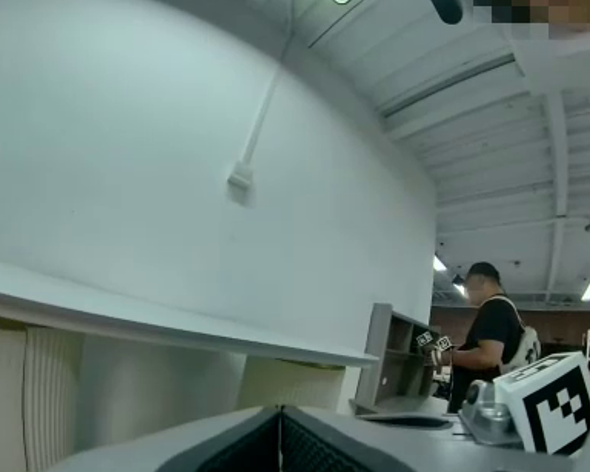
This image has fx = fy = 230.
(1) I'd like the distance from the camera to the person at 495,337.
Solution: About 0.849m.
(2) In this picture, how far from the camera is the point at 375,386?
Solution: About 1.076m.
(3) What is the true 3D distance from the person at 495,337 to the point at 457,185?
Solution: About 1.998m.
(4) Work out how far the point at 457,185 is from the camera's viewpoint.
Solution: About 2.352m.
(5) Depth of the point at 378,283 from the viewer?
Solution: About 1.415m.
